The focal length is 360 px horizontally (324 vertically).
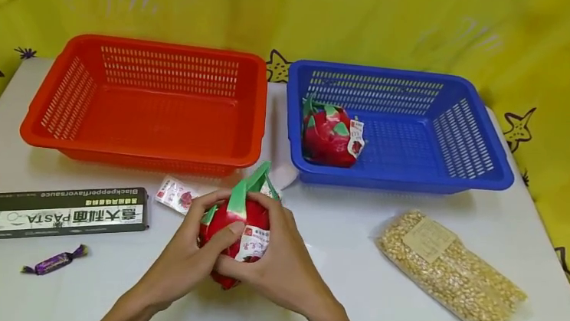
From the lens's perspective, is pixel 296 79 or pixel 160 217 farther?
pixel 296 79

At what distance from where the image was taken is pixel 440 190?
26.75 inches

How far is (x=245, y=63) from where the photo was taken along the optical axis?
64.3cm

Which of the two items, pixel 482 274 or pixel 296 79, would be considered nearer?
pixel 482 274

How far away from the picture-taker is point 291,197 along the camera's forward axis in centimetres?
61.9

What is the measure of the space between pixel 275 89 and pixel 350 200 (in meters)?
0.301

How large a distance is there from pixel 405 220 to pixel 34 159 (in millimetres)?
619

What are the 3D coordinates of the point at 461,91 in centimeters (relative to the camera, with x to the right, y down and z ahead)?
(31.8, -13.9, 70.7)

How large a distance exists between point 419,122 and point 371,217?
0.269 meters

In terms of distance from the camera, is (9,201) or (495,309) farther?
(495,309)

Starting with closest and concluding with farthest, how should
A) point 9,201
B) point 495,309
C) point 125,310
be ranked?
point 125,310
point 9,201
point 495,309

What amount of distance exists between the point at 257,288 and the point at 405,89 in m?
0.547

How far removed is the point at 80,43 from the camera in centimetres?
59.4

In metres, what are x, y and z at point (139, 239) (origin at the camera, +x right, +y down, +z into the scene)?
(-0.220, 0.132, 0.523)

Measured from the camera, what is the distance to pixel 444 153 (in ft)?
2.337

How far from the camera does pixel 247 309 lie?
1.607 ft

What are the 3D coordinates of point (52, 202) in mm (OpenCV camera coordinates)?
(-338, 67, 489)

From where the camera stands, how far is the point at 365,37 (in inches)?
26.46

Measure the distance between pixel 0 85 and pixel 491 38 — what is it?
919 mm

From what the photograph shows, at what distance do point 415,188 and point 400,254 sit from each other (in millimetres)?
155

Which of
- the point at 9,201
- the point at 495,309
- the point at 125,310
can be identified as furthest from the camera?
the point at 495,309

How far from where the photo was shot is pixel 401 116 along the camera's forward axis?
2.510 ft

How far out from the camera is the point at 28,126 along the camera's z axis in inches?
18.88
